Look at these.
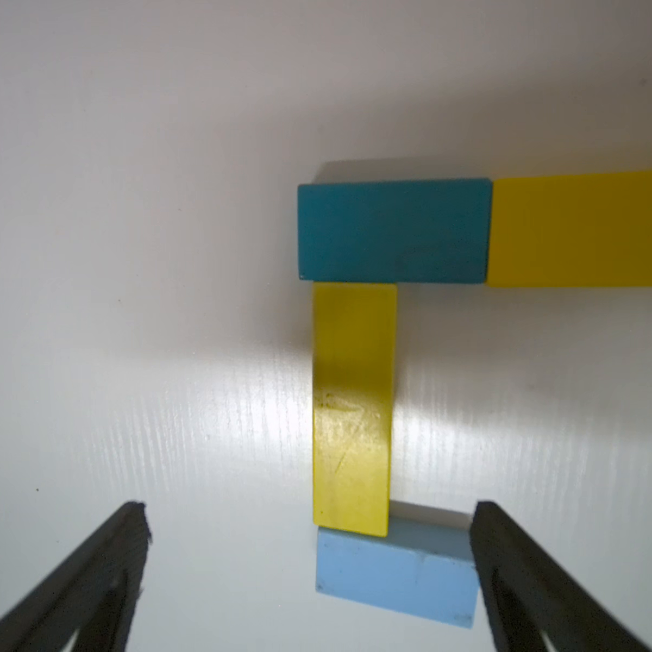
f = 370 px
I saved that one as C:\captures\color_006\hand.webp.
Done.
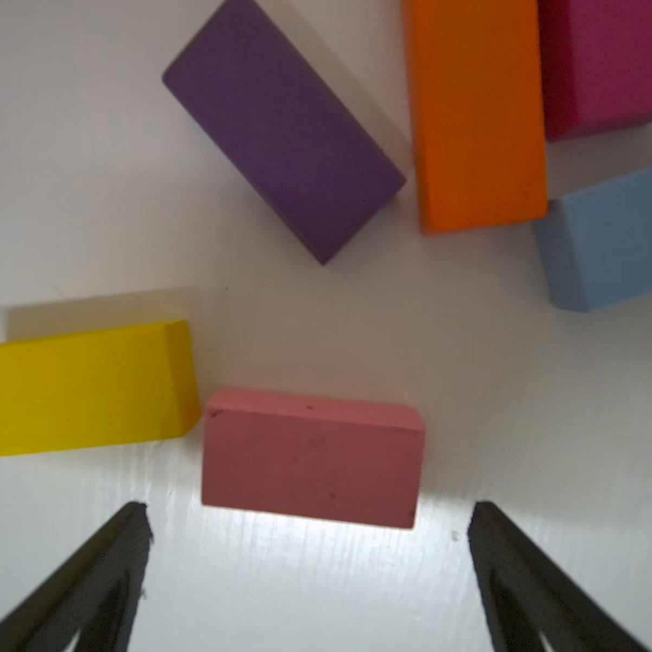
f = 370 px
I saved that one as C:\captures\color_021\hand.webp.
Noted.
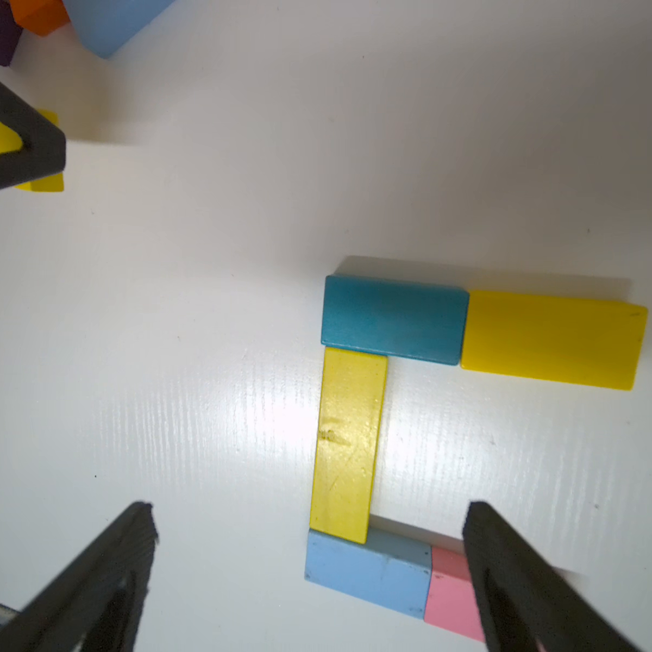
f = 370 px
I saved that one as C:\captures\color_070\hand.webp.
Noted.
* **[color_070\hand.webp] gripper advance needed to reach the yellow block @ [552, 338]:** 0.06 m
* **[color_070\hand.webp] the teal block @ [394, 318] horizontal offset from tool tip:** right 0.04 m
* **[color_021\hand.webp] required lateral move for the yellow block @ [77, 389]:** left
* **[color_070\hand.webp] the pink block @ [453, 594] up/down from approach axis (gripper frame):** down 0.09 m
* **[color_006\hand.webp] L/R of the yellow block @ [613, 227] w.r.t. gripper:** right
